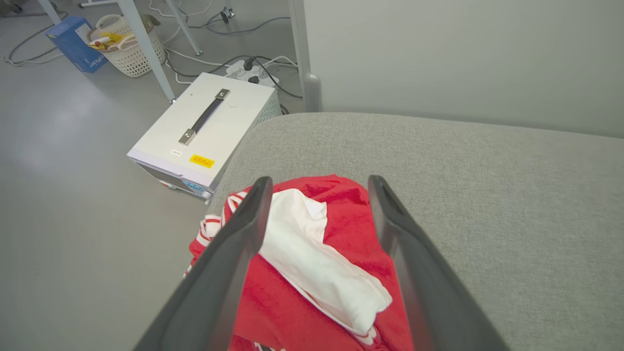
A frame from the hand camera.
1. What's the distance between point (564, 278) and the white sleeve at (312, 258), in cm? Roughly is fine. Return JSON.
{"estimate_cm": 23}
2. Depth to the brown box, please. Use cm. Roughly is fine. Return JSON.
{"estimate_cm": null}
3. Give a pixel on the basket, and its distance along the optical axis in cm. Return JSON.
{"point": [129, 48], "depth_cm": 90}
4. Find a white case. Give the pixel, then the depth in cm. Return JSON.
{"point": [204, 132], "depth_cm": 59}
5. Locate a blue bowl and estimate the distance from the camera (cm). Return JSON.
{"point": null, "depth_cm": null}
6. Check which of point (96, 137) and the garment at (351, 229) is farther from the camera. Return JSON.
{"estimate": "point (96, 137)"}
